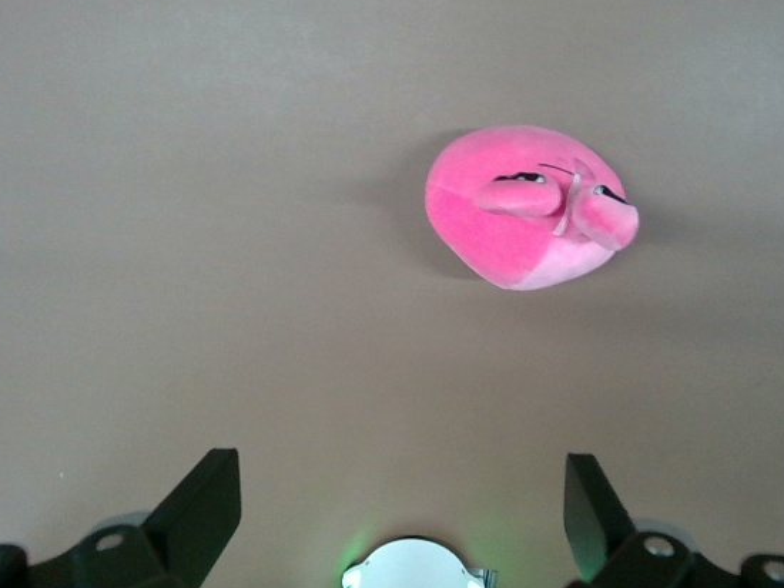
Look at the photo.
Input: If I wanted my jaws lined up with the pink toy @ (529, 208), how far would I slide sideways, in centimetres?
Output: 7.5 centimetres to the right or so.
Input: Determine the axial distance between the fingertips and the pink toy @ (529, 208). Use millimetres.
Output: Approx. 235 millimetres.
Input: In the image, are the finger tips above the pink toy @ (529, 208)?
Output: No.
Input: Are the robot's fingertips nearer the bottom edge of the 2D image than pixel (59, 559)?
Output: No.
